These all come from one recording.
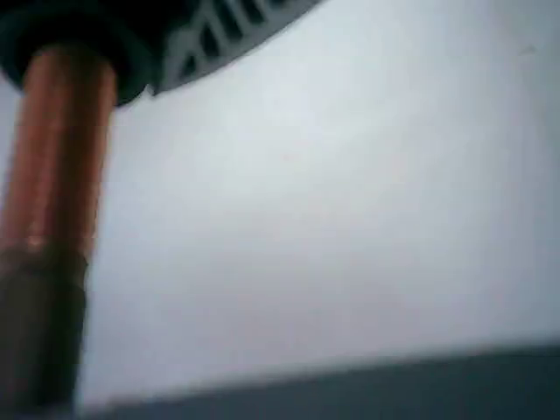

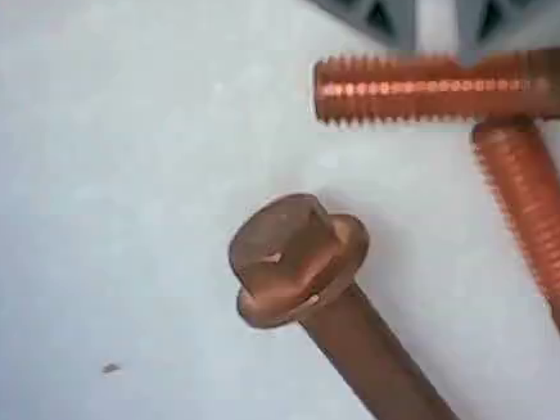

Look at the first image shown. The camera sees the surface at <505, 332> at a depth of 21.7 centimeters.
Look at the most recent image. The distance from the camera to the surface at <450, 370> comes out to 16.2 centimeters.
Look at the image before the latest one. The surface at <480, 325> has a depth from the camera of 22.0 centimeters.
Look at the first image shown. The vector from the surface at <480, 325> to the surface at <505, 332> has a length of 1.4 centimeters.
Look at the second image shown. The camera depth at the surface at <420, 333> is 16.4 centimeters.
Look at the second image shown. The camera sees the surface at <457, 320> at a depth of 16.4 centimeters.
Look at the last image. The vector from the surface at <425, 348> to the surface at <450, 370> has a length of 0.8 centimeters.
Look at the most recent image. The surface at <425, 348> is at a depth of 16.4 centimeters.
